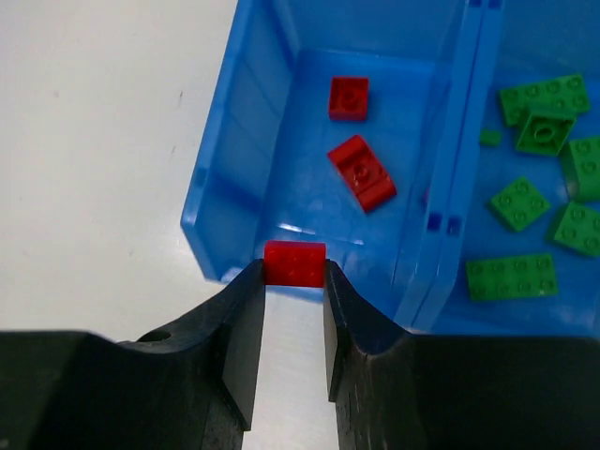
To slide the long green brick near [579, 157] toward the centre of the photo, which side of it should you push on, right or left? Right.
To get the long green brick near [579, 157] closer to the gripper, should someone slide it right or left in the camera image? Left.
